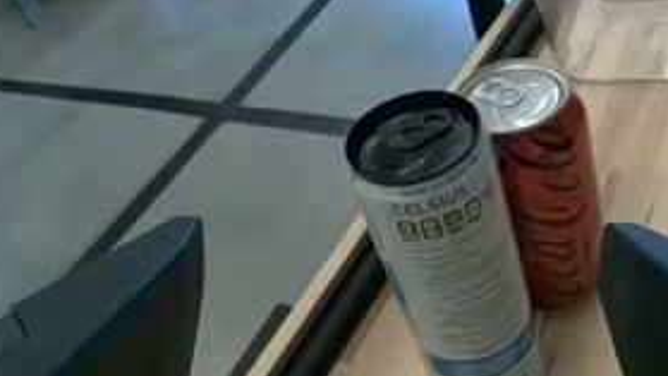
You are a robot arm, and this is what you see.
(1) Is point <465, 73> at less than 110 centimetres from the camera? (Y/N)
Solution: Y.
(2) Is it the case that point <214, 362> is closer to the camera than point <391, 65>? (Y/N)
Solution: Y.
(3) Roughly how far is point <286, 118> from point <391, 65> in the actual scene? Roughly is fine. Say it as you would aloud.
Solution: Thirty-three centimetres.
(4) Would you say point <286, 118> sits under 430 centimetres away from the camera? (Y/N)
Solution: Y.
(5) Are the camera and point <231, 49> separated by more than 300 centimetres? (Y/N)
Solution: N.
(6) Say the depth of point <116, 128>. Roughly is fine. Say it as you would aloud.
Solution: Two hundred thirty-five centimetres.
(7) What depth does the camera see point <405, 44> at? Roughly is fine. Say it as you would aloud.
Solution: Two hundred twenty-one centimetres.
